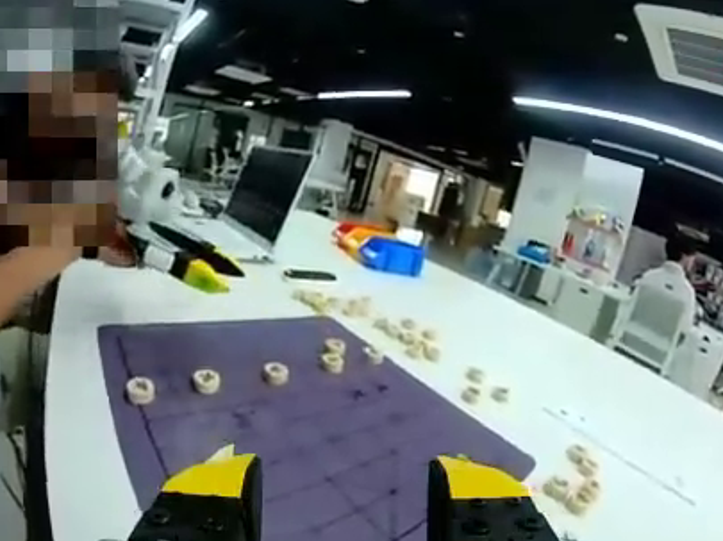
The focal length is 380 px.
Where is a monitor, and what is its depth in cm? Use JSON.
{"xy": [274, 174], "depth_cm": 90.6}
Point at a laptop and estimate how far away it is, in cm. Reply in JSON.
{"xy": [247, 229], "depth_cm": 93.9}
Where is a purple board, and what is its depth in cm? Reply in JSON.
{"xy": [345, 443], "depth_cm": 32.5}
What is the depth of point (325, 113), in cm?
516.3
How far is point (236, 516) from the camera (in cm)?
7.3
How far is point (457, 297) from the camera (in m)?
0.969
